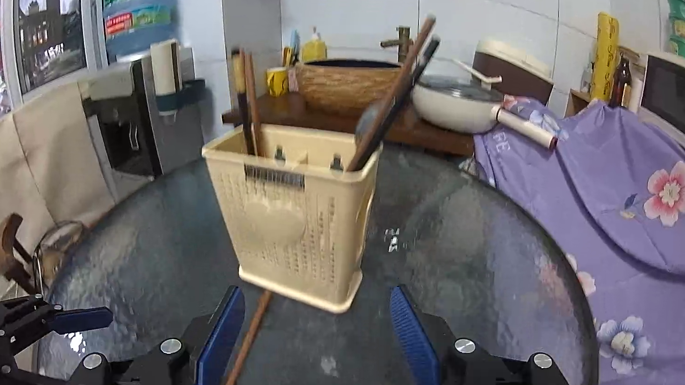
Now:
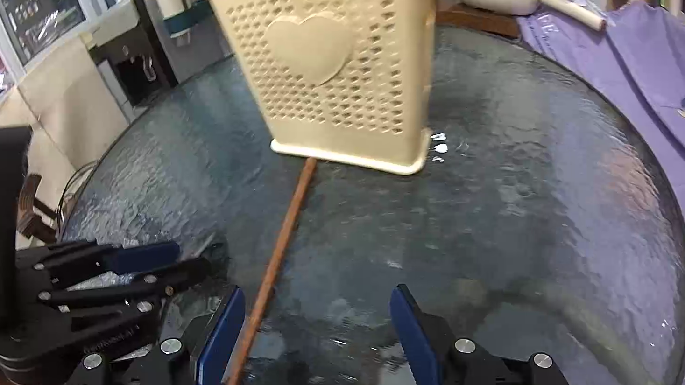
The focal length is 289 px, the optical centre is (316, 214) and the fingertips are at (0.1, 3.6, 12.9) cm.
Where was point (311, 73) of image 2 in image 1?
[273, 237]
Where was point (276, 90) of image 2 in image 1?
[246, 239]
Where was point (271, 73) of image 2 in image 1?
[244, 229]
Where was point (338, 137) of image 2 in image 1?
[289, 278]
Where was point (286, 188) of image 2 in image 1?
[248, 308]
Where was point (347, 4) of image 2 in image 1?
[304, 201]
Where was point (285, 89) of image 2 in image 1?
[253, 240]
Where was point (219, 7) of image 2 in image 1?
[212, 172]
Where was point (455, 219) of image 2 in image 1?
[380, 340]
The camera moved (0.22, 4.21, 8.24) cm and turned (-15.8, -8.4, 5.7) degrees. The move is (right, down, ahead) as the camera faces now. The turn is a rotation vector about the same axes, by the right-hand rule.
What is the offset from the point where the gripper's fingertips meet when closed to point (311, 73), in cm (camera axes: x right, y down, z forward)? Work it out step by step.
In image 1: (273, 237)
Lens distortion: too large to triangulate
Depth by eye ≈ 16.9 cm
Right of the camera ≈ -0.3 cm
Down from the camera ≈ -9.1 cm
From the fingertips = (right, down, depth) − fingertips = (-0.3, -9.1, 16.9) − (0.1, 3.6, 12.9) = (-0.4, -12.7, 4.0) cm
Between the fingers? no
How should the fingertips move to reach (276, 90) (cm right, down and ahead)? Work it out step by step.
In image 1: (246, 239)
Lens distortion: too large to triangulate
Depth by eye ≈ 19.6 cm
Right of the camera ≈ -2.9 cm
Down from the camera ≈ -9.1 cm
From the fingertips = (right, down, depth) − fingertips = (-2.9, -9.1, 19.6) − (0.1, 3.6, 12.9) = (-3.0, -12.7, 6.7) cm
Between the fingers? no
